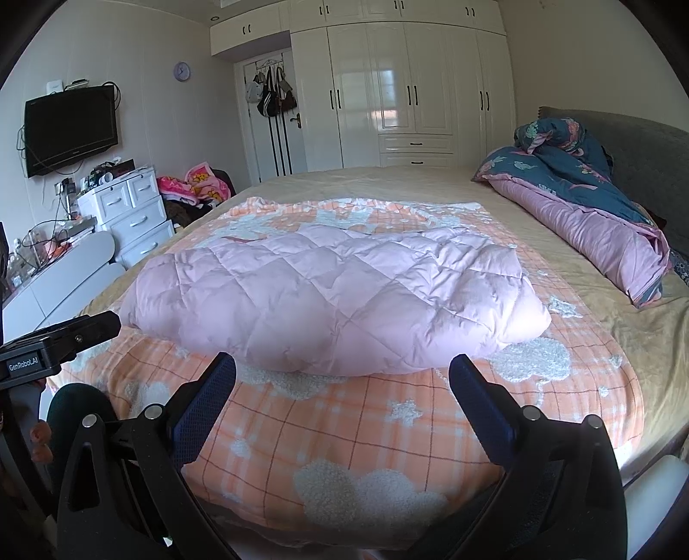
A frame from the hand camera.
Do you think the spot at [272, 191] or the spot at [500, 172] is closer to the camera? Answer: The spot at [500, 172] is nearer the lens.
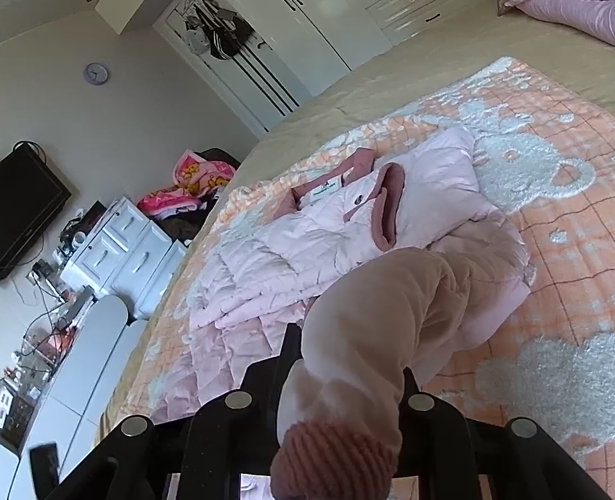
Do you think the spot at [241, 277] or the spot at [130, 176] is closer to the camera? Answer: The spot at [241, 277] is nearer the lens.
